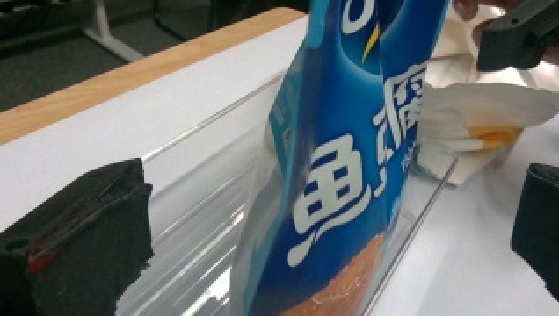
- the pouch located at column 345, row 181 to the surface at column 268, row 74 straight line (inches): 14
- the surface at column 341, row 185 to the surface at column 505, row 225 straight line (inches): 11
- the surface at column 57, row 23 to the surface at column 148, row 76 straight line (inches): 69
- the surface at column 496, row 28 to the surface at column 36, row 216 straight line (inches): 7
